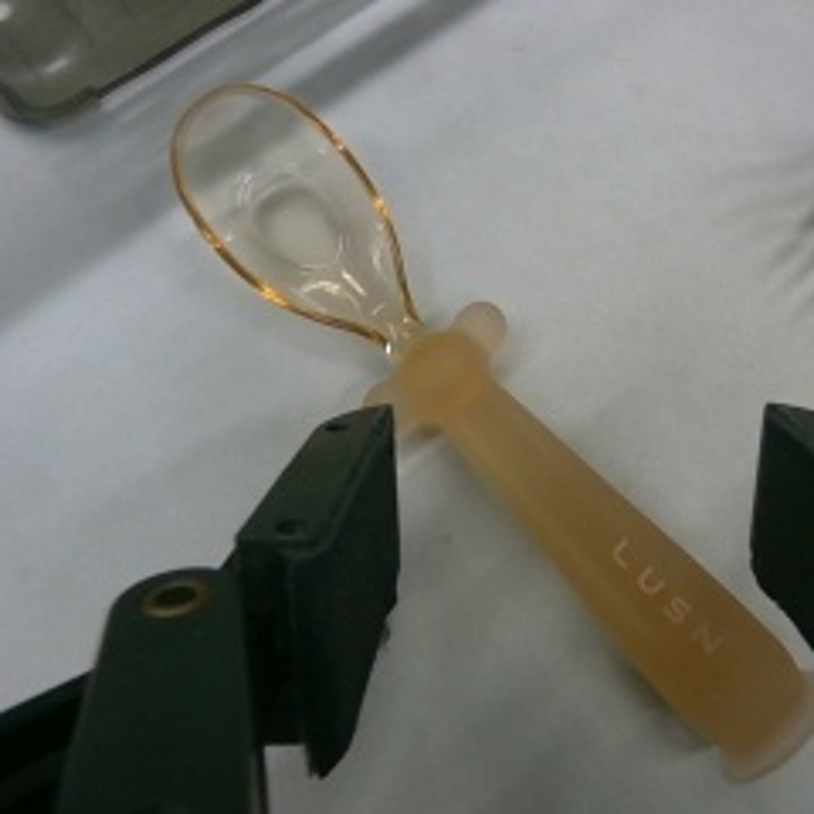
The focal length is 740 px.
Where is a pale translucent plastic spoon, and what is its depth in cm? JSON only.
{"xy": [283, 198], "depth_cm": 12.9}
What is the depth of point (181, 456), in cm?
11.7
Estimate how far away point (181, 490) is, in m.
0.115
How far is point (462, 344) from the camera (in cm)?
11.8
